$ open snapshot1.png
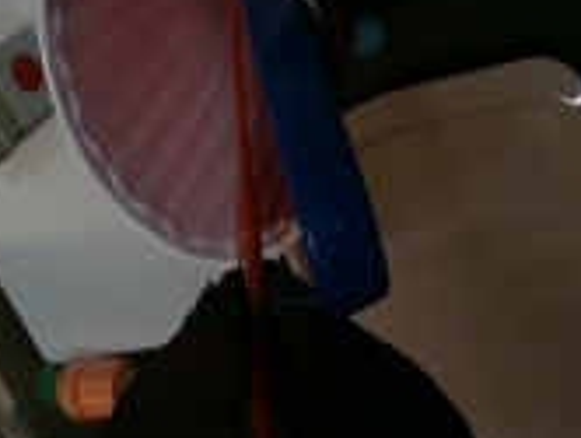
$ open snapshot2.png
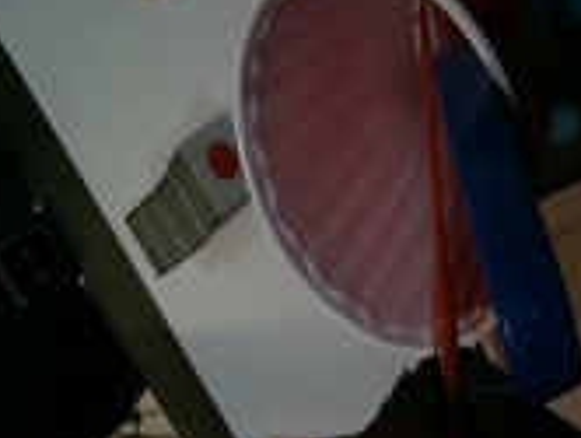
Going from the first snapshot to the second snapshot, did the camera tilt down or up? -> up
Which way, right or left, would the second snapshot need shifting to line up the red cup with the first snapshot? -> left
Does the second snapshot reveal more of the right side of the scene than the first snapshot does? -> no
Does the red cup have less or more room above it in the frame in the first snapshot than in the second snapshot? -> less
